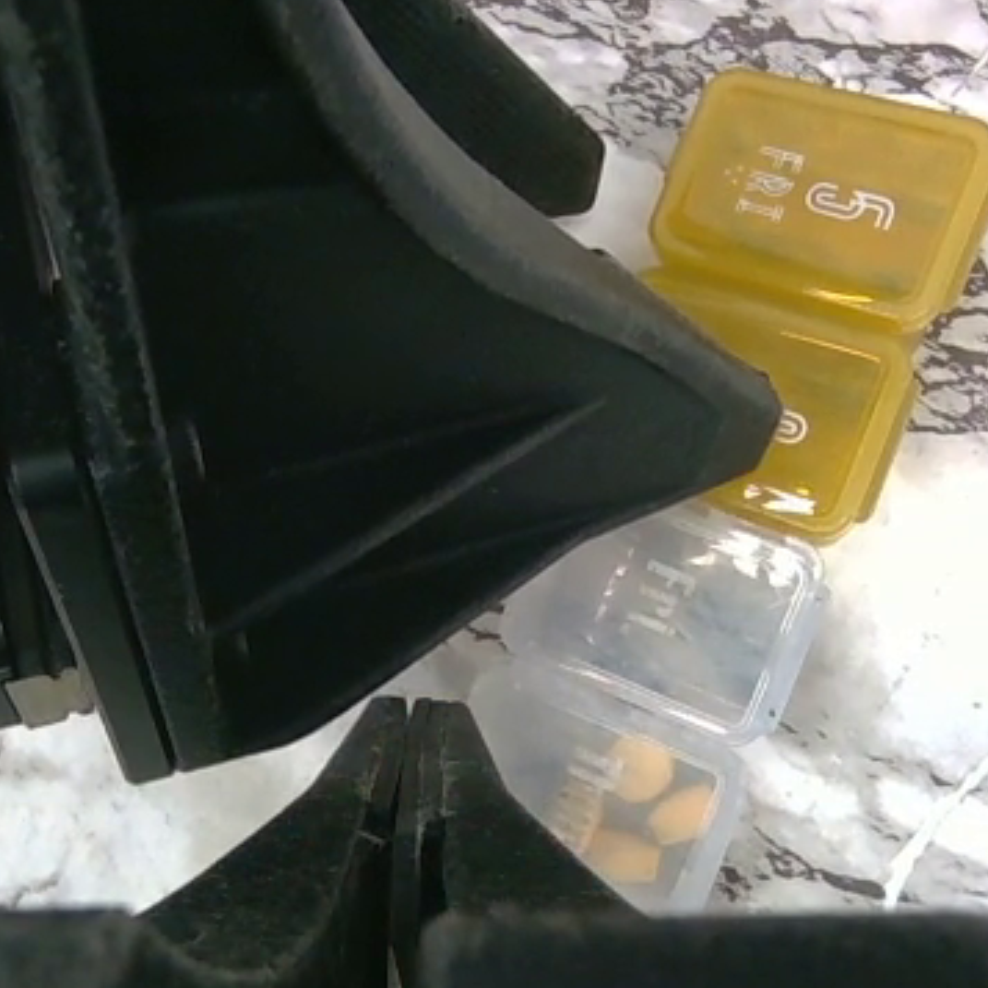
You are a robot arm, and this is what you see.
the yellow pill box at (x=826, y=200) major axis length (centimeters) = 4
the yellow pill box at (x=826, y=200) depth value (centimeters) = 14
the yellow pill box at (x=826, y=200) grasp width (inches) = 1
